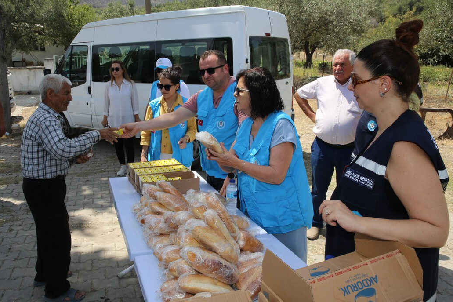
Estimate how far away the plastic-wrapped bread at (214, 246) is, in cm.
183.9
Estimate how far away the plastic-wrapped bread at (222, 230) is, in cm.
193.8
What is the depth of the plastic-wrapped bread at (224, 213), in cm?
210.0
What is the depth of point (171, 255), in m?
1.917
